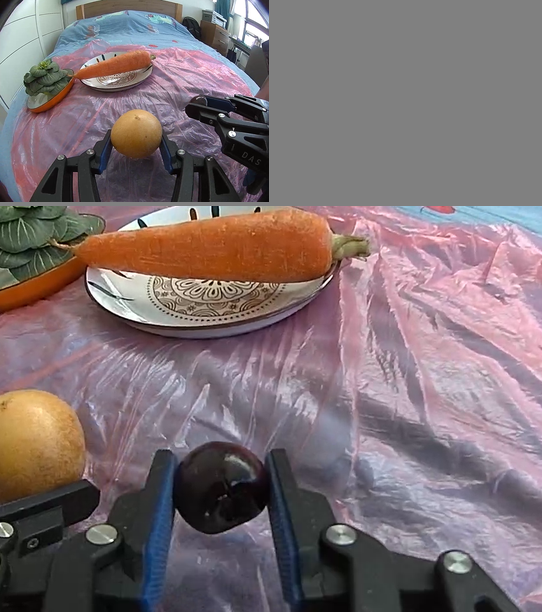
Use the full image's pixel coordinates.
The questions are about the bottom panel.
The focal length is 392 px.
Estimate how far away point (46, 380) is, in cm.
21.8
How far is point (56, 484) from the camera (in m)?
0.134
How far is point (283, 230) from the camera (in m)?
0.237
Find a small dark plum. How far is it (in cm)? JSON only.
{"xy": [223, 496], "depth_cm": 10.5}
